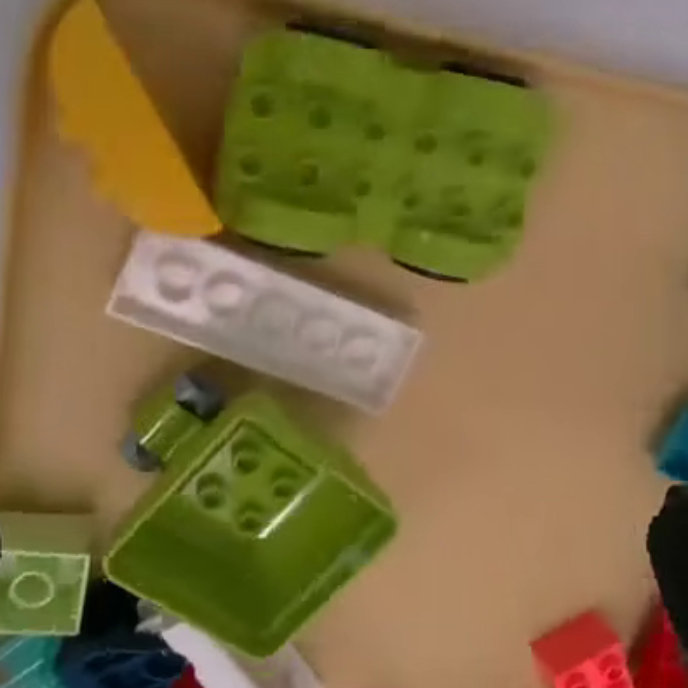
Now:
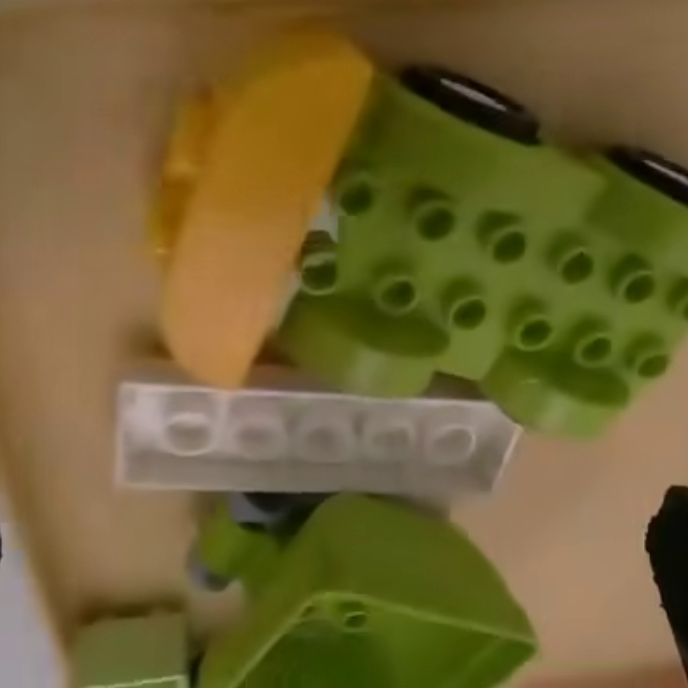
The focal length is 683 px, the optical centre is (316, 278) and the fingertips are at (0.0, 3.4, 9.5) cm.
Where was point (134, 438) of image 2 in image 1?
[130, 282]
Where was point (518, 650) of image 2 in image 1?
[385, 529]
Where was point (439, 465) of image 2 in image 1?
[348, 382]
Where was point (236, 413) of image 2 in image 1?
[210, 288]
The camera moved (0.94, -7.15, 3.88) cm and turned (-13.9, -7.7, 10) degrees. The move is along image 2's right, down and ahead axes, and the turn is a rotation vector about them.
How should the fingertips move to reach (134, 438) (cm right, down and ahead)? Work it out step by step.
Match in image 1: (130, 282)
Lens distortion: small
Without the rotation = (130, 282) rotated by (13.9, 7.7, -10) degrees = (212, 141)
Shift in y = 141 − 438 = -297 px
Pixels from centre = 141 − 278 = -137 px
Depth = (focal length × move down − pixels from centre × move ahead) ÷ shift = (683 × (-7.15) − (-137) × 3.88) ÷ (-297) = (-4883.45 − (-531.56)) ÷ (-297) = -4351.89 ÷ (-297) = 14.7 cm
Right of the camera = (x − centre x) × depth ÷ focal length = (134 − 316) × 14.7 ÷ 683 = -3.9 cm
Down from the camera = (y − centre y) × depth ÷ focal length = (438 − 278) × 14.7 ÷ 683 = 3.4 cm
Offset = (right, down, depth) − fingertips = (-3.9, 3.4, 14.7) − (0.0, 3.4, 9.5) = (-3.9, 0.0, 5.2) cm
Between the fingers? no
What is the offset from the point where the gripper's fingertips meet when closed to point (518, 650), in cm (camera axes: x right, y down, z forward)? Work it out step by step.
Match in image 1: (385, 529)
Lens distortion: small
Without the rotation = (385, 529) rotated by (13.9, 7.7, -10) degrees = (501, 335)
Shift in y = 335 − 650 = -315 px
Pixels from centre = 335 − 278 = 57 px
Depth = (focal length × move down − pixels from centre × move ahead) ÷ shift = (683 × (-7.15) − 57 × 3.88) ÷ (-315) = (-4883.45 − 221.16) ÷ (-315) = -5104.61 ÷ (-315) = 16.2 cm
Right of the camera = (x − centre x) × depth ÷ focal length = (518 − 316) × 16.2 ÷ 683 = 4.8 cm
Down from the camera = (y − centre y) × depth ÷ focal length = (650 − 278) × 16.2 ÷ 683 = 8.8 cm
Offset = (right, down, depth) − fingertips = (4.8, 8.8, 16.2) − (0.0, 3.4, 9.5) = (4.8, 5.4, 6.7) cm
Between the fingers? no
